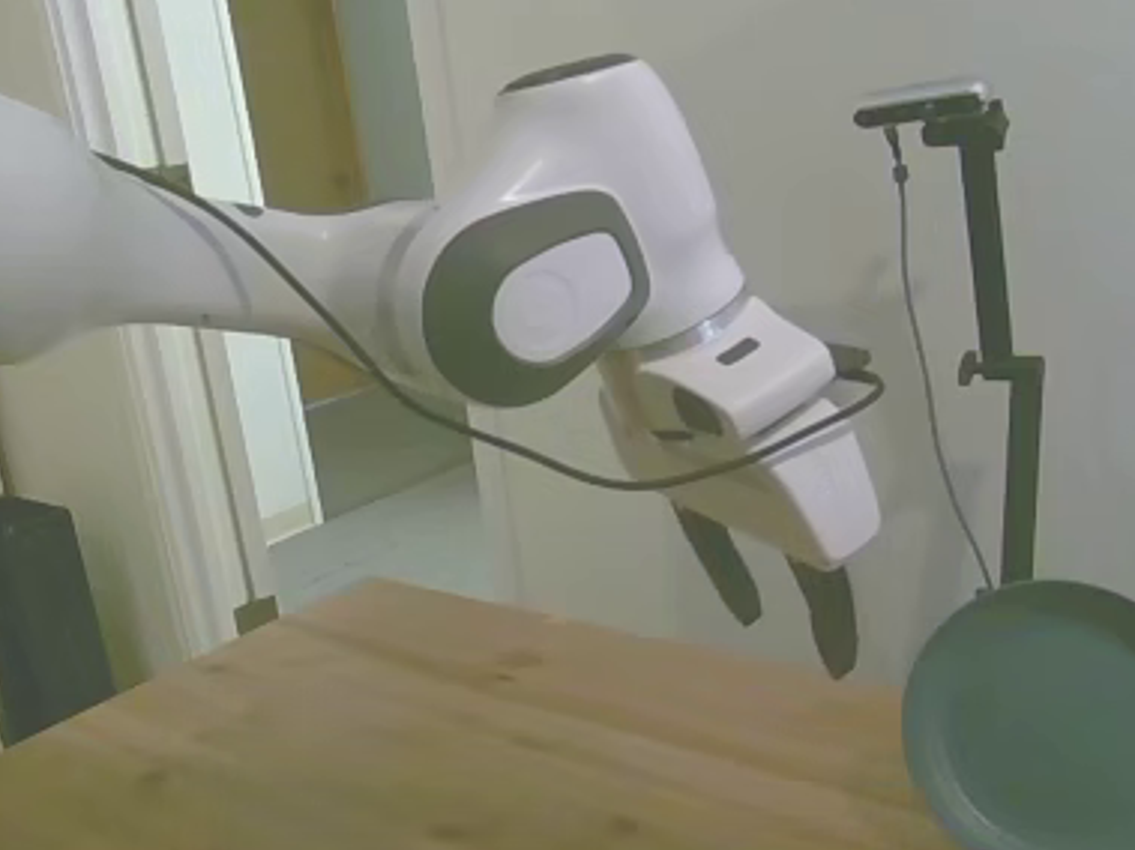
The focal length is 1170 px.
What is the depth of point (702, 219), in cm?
55.3
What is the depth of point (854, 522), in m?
0.55
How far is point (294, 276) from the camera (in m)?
0.58
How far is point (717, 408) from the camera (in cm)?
53.6
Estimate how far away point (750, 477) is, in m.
0.58
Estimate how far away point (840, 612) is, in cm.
62.3
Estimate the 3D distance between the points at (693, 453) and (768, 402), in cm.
9.9
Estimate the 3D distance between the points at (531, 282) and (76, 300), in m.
0.18
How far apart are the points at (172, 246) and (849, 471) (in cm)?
32.8
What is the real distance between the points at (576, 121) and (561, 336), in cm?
9.7
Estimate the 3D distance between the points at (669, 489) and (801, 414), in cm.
14.1
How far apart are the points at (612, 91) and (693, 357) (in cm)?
12.9
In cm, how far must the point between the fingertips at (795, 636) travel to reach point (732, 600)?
4.5
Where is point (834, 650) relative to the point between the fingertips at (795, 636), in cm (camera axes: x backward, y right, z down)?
5.1, 1.0, 0.0
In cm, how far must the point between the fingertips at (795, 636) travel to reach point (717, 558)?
6.3
